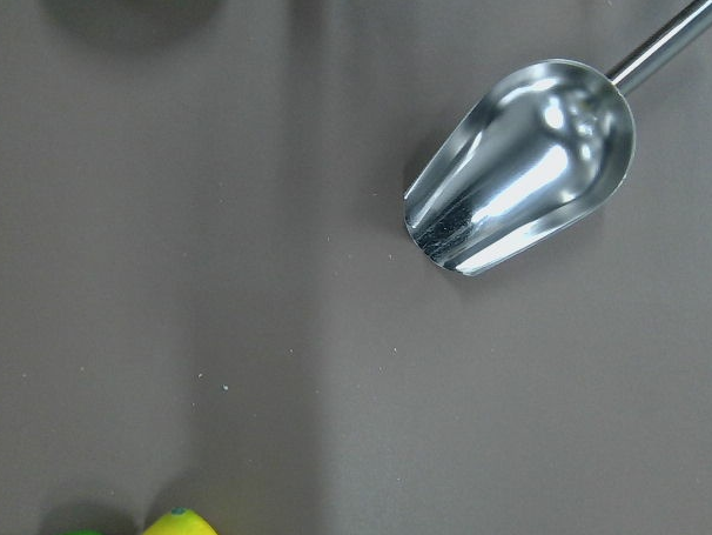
depth at the surface at (387, 294) ... 37 cm
3D distance between the surface at (686, 372) and the surface at (13, 275) ... 47 cm
sensor-to-surface at (484, 362) distance ... 37 cm
the surface at (686, 372) distance from viewpoint ... 36 cm
measured depth of the surface at (435, 172) ... 35 cm
depth reading for the surface at (709, 298) ... 36 cm
the surface at (552, 383) z distance from camera ... 37 cm
